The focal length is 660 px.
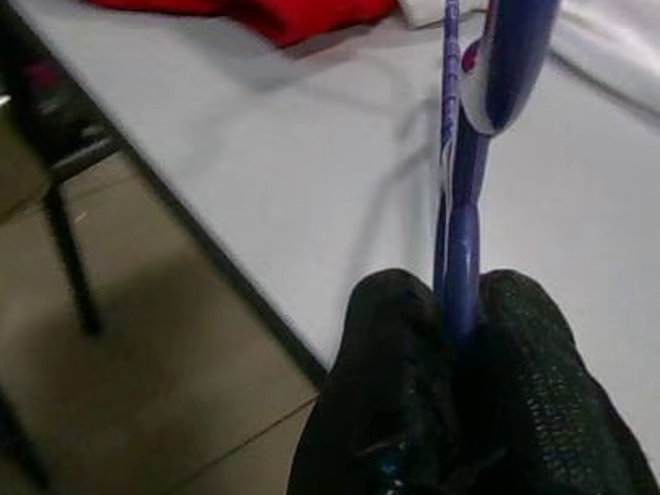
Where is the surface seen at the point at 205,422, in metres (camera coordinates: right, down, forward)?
(-0.170, 0.239, 0.910)

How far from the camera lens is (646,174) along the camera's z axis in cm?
22.7

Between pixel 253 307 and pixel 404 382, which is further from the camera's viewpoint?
pixel 253 307

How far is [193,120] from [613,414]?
0.19 metres

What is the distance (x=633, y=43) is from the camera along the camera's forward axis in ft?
0.92

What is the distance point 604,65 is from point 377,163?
0.12 m

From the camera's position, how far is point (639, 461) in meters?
0.06

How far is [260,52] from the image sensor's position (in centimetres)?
25.6

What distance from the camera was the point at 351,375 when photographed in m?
0.07

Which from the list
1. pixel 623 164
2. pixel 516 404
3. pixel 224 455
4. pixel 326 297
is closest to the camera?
pixel 516 404

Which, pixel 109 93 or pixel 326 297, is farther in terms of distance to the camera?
pixel 109 93

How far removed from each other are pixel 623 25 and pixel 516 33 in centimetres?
27.0

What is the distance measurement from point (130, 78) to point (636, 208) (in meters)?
0.18

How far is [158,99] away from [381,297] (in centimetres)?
17.3

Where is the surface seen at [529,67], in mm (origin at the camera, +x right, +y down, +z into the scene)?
(18, -17, 59)

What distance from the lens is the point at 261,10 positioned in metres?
0.27

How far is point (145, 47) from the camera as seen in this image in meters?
0.25

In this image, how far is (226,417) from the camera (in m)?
0.91

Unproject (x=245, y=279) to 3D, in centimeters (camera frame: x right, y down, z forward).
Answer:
(-2.4, 0.9, 18.9)

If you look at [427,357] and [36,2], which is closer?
[427,357]

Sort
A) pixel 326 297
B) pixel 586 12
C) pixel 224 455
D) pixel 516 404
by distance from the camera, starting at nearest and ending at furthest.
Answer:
pixel 516 404, pixel 326 297, pixel 586 12, pixel 224 455

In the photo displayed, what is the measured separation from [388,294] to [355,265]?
0.11 metres

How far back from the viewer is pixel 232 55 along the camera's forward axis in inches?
9.96
